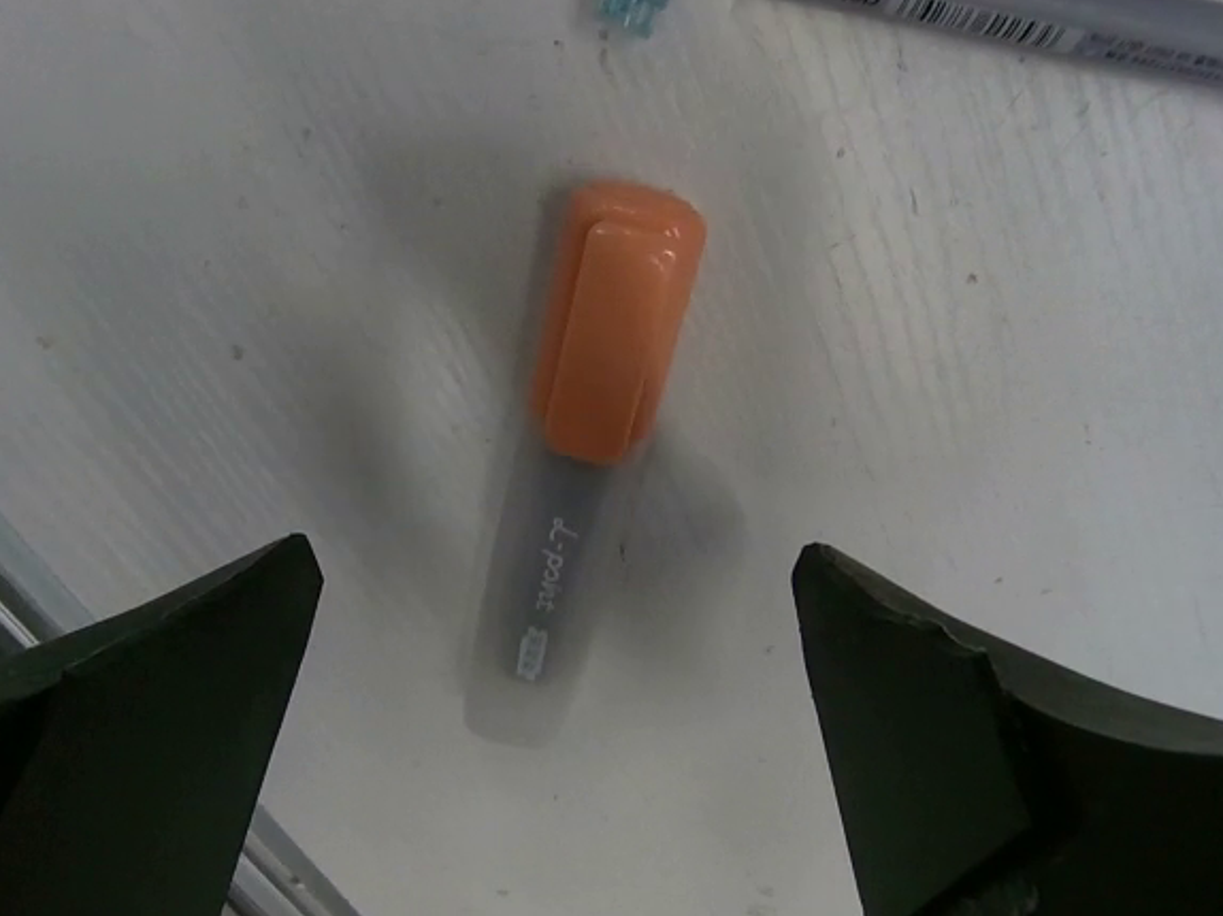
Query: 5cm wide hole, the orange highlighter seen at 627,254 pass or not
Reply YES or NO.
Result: YES
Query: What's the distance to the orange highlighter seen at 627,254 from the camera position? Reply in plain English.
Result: The camera is separated from the orange highlighter seen at 627,254 by 13.1cm.
